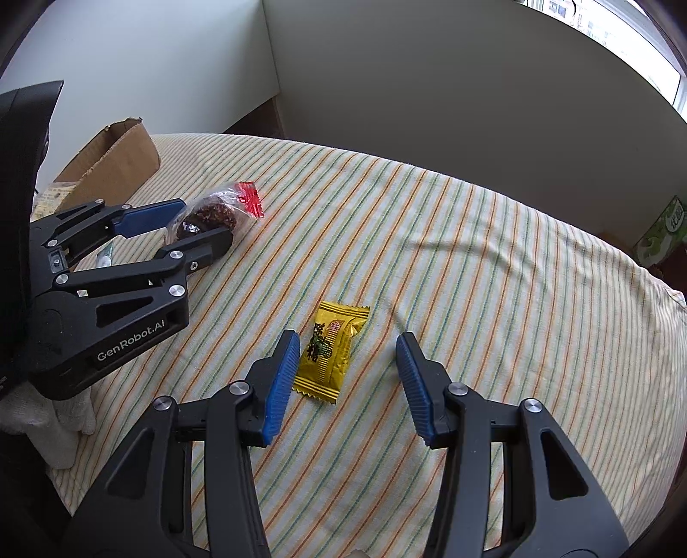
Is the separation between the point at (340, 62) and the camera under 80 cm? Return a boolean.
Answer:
true
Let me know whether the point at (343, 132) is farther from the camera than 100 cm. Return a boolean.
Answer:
false
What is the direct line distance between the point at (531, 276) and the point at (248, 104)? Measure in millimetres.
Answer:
680 mm
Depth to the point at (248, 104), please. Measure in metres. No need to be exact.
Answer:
0.53 m
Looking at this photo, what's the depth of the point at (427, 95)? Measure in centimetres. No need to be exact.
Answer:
46 cm
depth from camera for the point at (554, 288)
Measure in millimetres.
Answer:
128 mm
